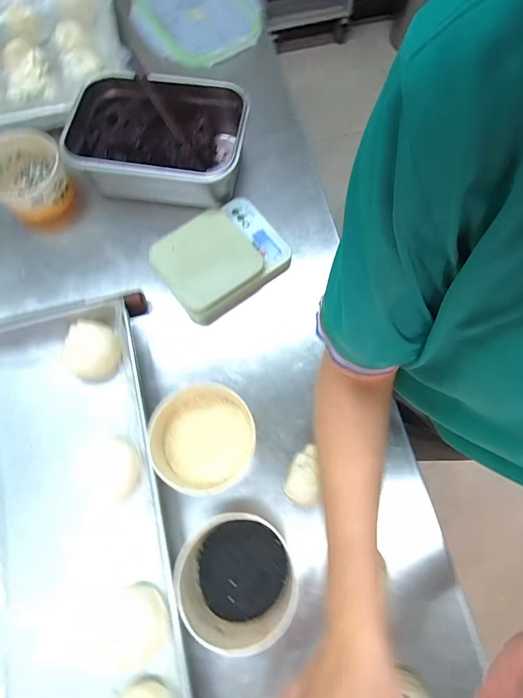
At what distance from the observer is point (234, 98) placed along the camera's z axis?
0.617 meters

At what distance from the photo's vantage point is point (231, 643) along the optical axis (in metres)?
0.379

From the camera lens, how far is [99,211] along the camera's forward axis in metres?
0.639

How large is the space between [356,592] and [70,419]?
17.24 inches

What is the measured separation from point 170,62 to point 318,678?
1026 millimetres

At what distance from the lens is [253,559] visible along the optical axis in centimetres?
43.6

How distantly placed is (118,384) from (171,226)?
287 mm

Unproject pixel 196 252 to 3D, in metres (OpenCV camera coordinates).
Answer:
(-0.102, -0.150, 0.568)

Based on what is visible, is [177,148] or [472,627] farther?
[177,148]

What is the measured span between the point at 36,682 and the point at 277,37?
267.0 centimetres

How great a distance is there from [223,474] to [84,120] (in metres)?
0.608

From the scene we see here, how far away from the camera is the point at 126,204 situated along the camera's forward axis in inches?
25.21

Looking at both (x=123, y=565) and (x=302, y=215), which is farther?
(x=302, y=215)

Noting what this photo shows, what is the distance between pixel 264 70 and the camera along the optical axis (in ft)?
2.647

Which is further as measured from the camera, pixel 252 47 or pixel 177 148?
pixel 252 47

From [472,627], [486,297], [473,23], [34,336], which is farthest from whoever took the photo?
[34,336]

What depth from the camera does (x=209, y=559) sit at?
448 millimetres

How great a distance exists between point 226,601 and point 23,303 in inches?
21.93

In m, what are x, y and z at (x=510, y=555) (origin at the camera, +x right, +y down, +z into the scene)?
(0.833, 0.693, 1.184)

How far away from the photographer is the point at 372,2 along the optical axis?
2.067 meters

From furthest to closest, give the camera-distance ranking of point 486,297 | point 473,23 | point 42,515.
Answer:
point 42,515, point 486,297, point 473,23

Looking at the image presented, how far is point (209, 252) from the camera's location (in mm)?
572

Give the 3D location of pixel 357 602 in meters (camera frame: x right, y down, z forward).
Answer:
(0.077, 0.204, 0.286)
